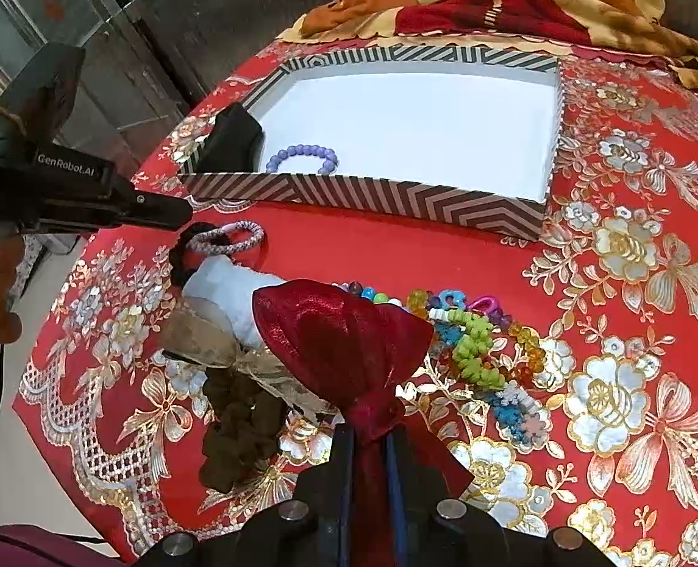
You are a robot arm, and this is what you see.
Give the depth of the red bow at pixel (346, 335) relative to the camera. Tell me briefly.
Its depth is about 12.7 centimeters.
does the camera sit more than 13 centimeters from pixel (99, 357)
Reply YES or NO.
YES.
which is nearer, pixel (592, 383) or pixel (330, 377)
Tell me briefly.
Pixel (330, 377) is closest.
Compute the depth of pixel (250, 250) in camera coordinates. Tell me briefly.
Estimated at 29.3 centimeters.
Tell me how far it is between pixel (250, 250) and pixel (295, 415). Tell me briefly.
Roughly 14.3 centimeters.
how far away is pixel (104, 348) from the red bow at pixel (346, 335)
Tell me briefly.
My estimate is 29.1 centimeters.
